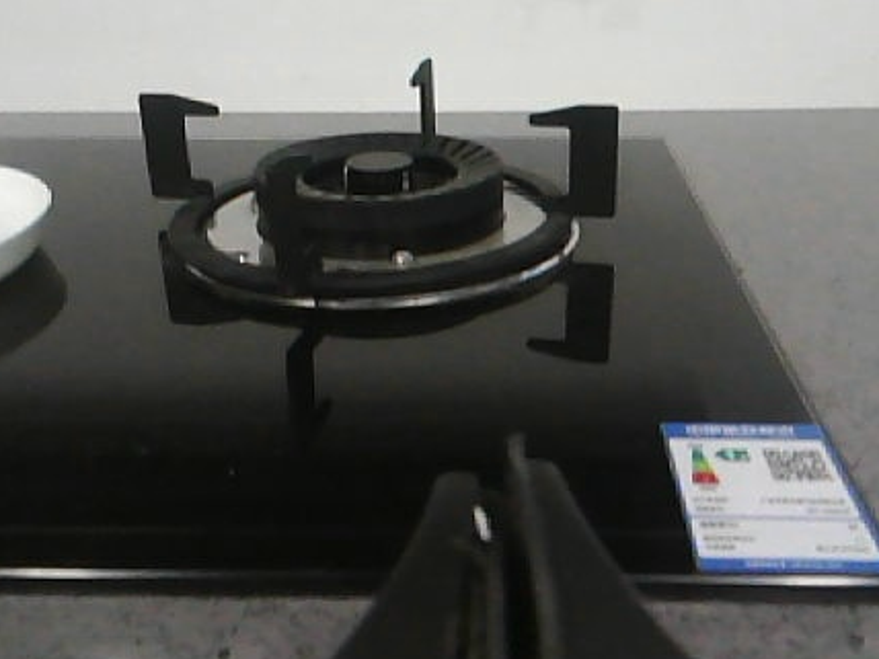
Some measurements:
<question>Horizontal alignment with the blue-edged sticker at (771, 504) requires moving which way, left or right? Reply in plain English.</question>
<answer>Pretty sure it's right.</answer>
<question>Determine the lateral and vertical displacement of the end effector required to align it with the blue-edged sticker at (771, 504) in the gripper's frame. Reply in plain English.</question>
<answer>It's 7.1 cm right and 7.8 cm down.</answer>
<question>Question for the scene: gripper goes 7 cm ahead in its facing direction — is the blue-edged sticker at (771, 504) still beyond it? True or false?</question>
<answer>true</answer>
